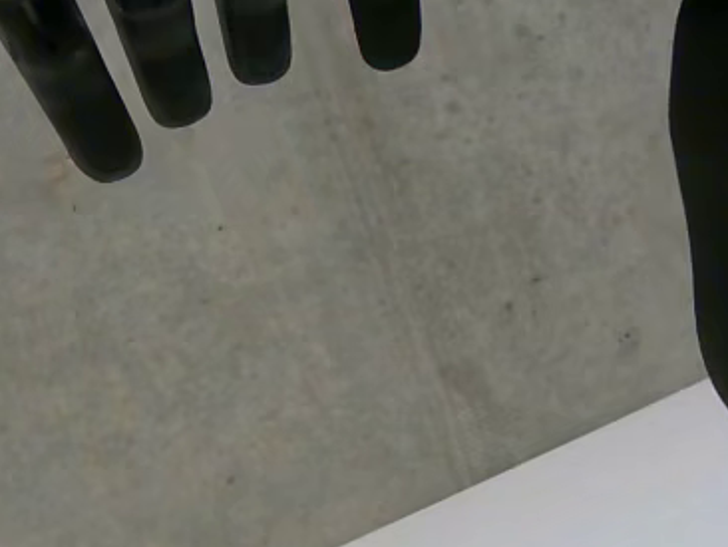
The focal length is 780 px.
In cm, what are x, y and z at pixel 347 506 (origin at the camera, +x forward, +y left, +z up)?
(73.3, 1.6, -22.2)

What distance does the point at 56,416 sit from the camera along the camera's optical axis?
0.680 meters

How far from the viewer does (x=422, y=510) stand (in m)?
0.741

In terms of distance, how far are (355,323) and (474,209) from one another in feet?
0.527

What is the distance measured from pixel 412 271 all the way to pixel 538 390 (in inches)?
6.98

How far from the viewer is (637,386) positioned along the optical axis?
79.8 cm

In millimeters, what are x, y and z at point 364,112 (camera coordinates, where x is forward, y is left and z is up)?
(738, -2, 149)

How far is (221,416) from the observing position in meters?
0.709

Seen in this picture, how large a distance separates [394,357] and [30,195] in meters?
0.351

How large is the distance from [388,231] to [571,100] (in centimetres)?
23.1

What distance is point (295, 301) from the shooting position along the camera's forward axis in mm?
724

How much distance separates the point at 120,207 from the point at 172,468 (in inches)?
9.28

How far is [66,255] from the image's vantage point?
683 millimetres

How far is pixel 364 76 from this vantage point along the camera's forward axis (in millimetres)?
738

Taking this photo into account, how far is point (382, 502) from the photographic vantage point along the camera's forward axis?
2.429 ft

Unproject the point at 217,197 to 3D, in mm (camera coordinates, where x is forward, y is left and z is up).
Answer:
(709, 130, 67)

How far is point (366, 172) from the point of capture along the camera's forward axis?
73.8cm

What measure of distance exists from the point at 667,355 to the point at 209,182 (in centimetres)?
49.6
